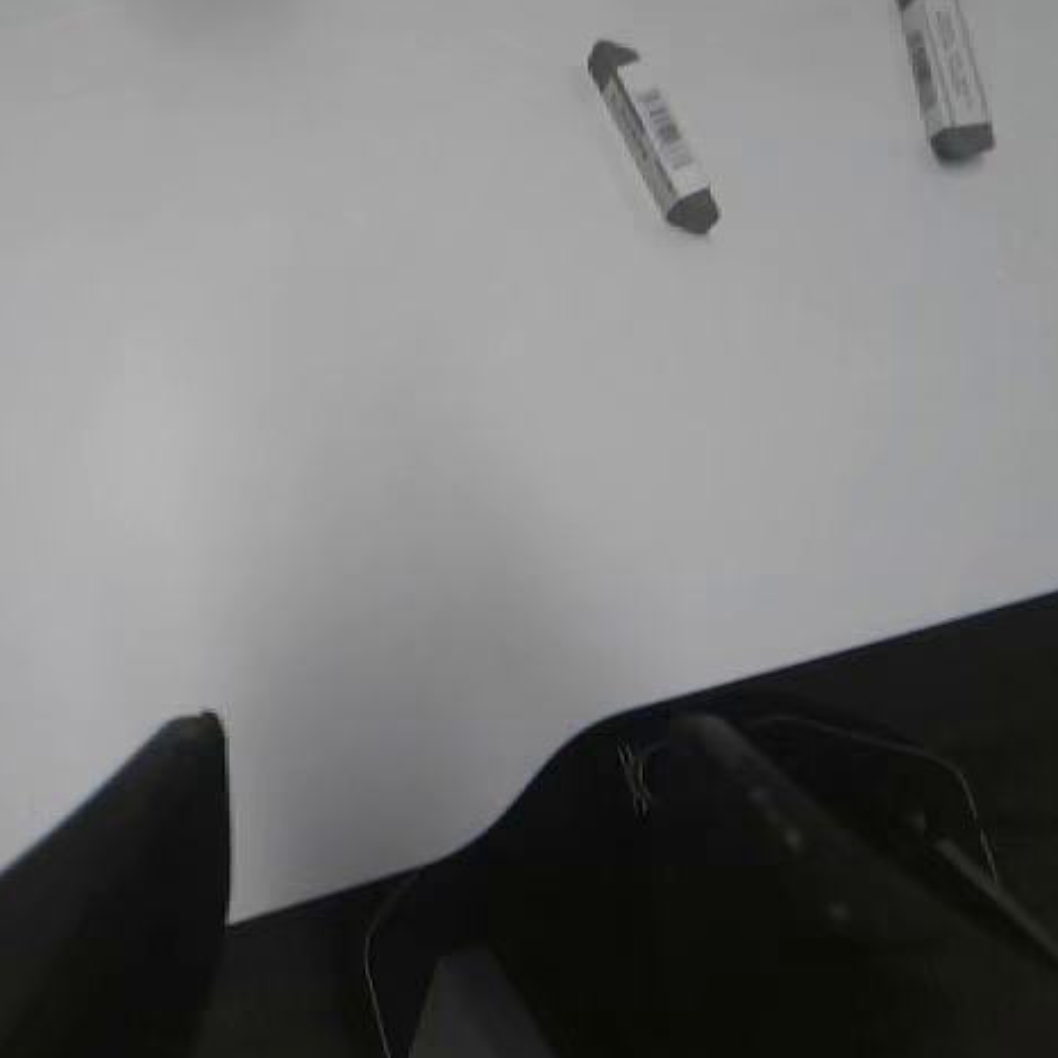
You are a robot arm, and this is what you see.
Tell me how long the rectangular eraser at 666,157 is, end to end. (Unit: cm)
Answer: 6.3 cm
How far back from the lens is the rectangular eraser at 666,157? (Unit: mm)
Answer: 329 mm
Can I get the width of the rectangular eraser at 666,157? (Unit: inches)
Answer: 0.6 in
